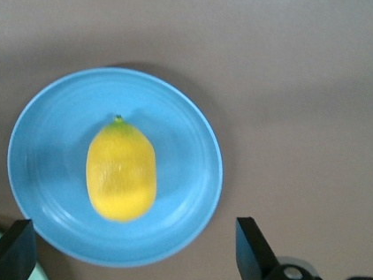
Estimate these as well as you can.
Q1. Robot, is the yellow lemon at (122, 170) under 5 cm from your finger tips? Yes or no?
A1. No

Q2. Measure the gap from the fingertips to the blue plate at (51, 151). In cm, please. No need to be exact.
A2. 19 cm

